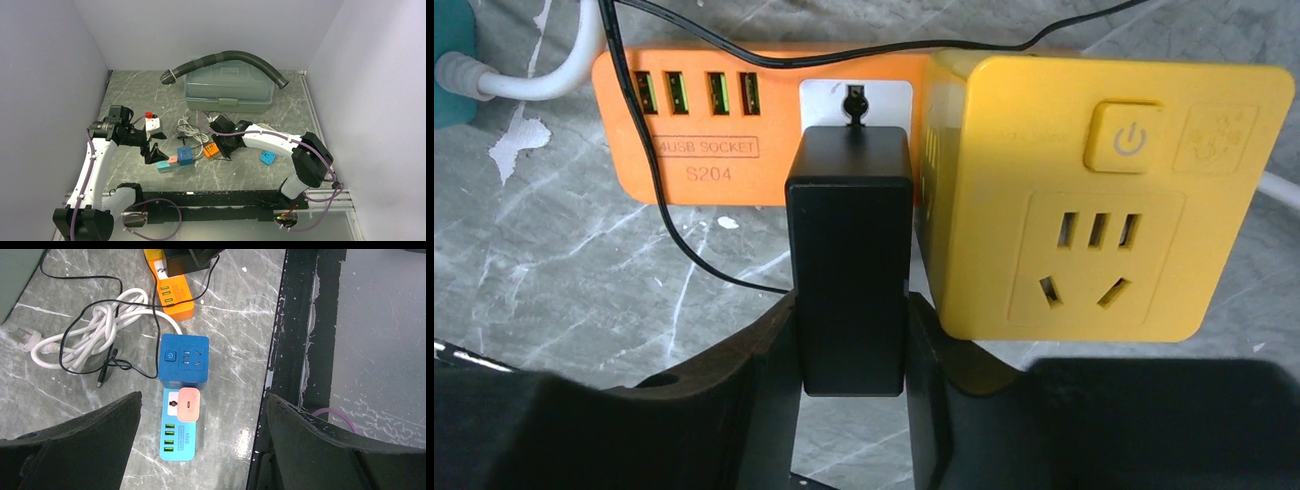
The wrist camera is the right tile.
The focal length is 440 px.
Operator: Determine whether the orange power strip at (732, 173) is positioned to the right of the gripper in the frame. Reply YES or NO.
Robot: NO.
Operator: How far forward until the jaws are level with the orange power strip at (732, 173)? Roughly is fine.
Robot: Still 3 centimetres.
